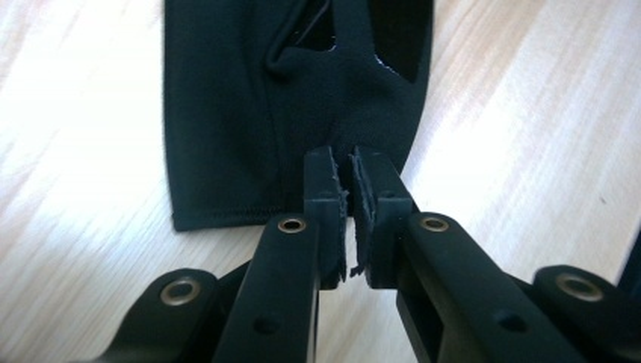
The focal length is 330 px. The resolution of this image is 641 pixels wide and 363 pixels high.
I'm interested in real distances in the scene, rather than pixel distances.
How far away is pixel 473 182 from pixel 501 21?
0.078 metres

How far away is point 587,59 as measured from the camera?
0.151 m

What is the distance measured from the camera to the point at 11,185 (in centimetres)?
12.0

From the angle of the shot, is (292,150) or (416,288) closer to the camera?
(416,288)

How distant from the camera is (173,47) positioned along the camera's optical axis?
132mm

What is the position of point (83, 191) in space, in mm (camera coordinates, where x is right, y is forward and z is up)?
(-89, 122, -4)

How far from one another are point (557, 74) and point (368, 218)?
131 millimetres

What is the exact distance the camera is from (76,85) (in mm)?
129

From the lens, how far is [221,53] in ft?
0.403

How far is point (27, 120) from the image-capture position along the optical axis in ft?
0.410

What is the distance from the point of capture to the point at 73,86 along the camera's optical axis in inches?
5.07

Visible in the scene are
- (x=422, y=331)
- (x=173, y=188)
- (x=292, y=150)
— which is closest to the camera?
(x=422, y=331)

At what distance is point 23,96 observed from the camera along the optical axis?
4.98 inches

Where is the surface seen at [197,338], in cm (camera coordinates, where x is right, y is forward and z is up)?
(-1.9, 5.0, -2.4)

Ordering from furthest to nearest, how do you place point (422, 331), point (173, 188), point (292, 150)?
point (173, 188) → point (292, 150) → point (422, 331)

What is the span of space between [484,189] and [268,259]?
0.108 m

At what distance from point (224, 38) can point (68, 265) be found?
0.331 feet

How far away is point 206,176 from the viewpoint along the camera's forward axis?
4.95 inches

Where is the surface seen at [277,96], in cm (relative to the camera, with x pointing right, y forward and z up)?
(-1.4, 10.7, 2.8)

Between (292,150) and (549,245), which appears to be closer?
(292,150)

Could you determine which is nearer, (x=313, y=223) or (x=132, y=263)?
(x=313, y=223)

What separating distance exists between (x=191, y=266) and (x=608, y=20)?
0.714 feet

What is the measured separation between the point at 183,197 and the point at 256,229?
30 mm
